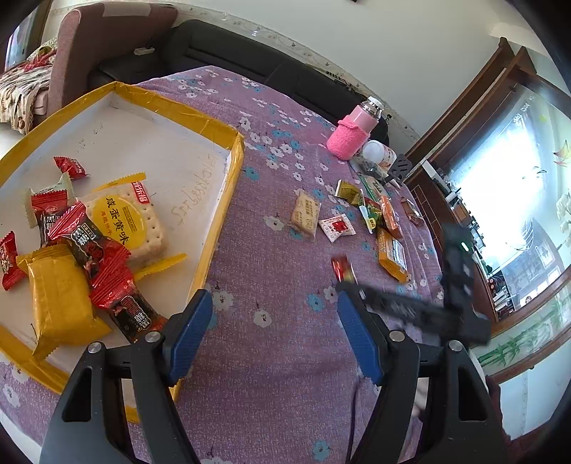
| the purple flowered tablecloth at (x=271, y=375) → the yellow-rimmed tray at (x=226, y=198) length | 16.0 cm |
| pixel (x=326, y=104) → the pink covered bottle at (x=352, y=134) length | 108.5 cm |
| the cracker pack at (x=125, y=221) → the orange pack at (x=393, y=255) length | 38.7 cm |
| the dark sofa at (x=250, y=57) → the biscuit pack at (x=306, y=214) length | 141.5 cm |
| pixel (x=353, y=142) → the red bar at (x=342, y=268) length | 37.0 cm |
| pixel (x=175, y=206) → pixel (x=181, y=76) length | 39.9 cm |
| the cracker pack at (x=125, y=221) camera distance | 14.5 cm |
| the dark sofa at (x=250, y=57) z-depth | 110.5 cm |
